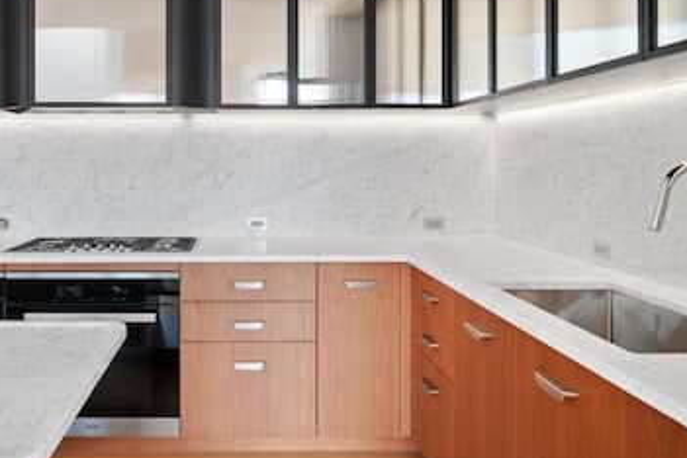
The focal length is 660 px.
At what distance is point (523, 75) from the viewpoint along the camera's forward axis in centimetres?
232

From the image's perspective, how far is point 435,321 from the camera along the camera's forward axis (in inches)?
99.1

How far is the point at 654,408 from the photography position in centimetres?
123

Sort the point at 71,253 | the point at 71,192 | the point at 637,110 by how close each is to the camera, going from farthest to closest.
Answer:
the point at 71,192 > the point at 71,253 > the point at 637,110

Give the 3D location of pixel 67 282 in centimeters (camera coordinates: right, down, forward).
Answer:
(-117, 23, 269)

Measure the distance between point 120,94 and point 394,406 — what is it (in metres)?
1.82

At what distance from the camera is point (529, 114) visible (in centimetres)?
312

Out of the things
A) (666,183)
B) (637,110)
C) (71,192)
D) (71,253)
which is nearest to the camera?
(666,183)

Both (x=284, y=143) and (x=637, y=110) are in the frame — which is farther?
(x=284, y=143)

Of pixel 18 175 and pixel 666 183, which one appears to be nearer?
pixel 666 183

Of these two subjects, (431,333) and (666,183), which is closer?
(666,183)

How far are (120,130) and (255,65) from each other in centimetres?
82

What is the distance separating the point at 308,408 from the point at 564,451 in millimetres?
1499

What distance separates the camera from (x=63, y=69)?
2.80m

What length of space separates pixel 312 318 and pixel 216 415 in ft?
1.91

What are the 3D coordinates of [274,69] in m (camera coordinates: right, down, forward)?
(-0.32, -0.74, 2.98)

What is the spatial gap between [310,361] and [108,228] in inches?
49.7

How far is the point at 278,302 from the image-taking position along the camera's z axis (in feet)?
9.31

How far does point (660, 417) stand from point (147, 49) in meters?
2.43

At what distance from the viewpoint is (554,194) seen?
9.40ft

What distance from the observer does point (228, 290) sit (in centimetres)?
280

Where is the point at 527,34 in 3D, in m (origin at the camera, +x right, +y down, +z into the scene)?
(0.62, -0.67, 2.28)

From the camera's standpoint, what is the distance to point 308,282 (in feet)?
9.34
